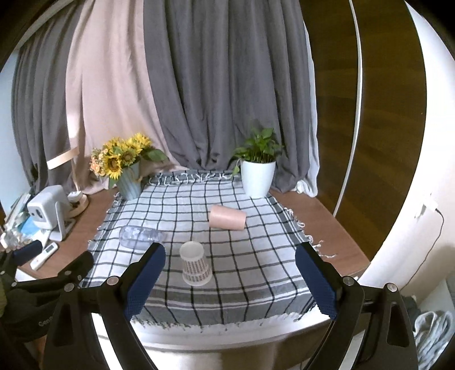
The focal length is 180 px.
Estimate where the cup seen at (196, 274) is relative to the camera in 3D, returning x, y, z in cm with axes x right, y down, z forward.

(-7.3, 17.3, 35.4)

